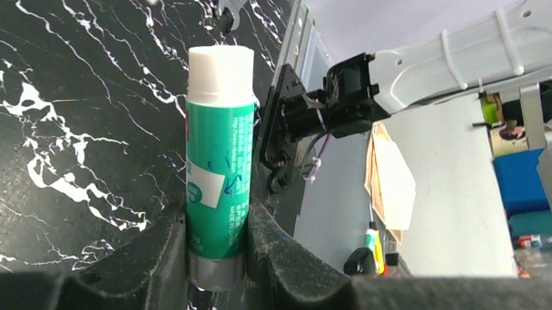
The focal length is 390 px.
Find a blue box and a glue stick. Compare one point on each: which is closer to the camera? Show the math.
Blue box: pixel (521, 179), depth ≈ 223.8 cm
Glue stick: pixel (219, 142), depth ≈ 10.7 cm
Compare the depths: 10.7 < 223.8
Closer to the camera: glue stick
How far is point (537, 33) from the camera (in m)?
0.366
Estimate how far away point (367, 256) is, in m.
0.669
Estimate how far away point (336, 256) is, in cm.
63.9
